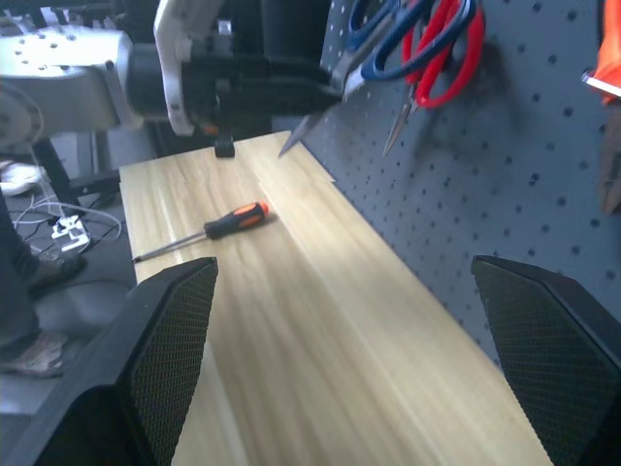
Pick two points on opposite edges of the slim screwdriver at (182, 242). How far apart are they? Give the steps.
Real size ≈ 17.5 cm
Edge pixels: (133, 262), (268, 208)
Size in pixels = √((268 − 133)² + (262 − 208)²) = 145 px
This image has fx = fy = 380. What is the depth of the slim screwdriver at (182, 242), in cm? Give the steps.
Depth = focal length × real size / size in pixels = 380 × 17.5 / 145 = 45.9 cm
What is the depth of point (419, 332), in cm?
37.0
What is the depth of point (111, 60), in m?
0.230
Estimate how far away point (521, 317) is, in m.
0.082
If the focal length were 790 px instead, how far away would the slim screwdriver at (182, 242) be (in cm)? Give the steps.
Depth = focal length × real size / size in pixels = 790 × 17.5 / 145 = 95.3 cm
